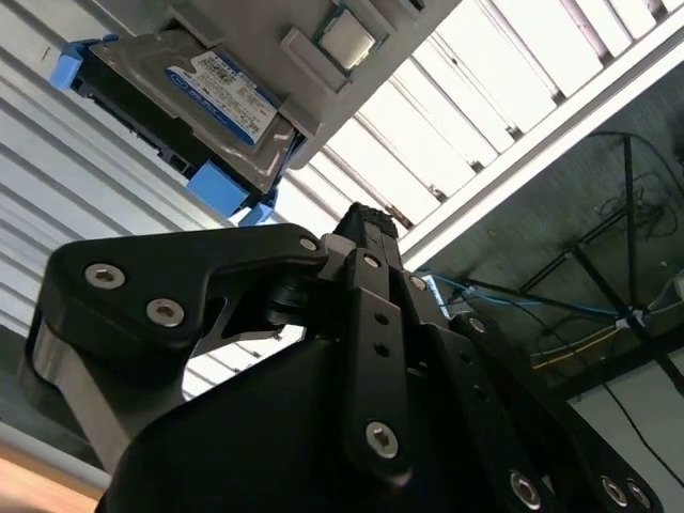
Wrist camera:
Question: Work out how far the disk near <208, 96> is from the camera's viewpoint. (in mm)
Answer: around 238 millimetres

Question: What's the distance from my viewpoint to the spot at pixel <283, 28>? (in mm)
Answer: around 307 millimetres

Question: From the camera's point of view, which is nearer: the spot at pixel <511, 35> or the spot at pixel <644, 150>?
Answer: the spot at pixel <511, 35>

Question: Say the depth of the spot at pixel <561, 55>. (in mm)
Answer: around 316 millimetres

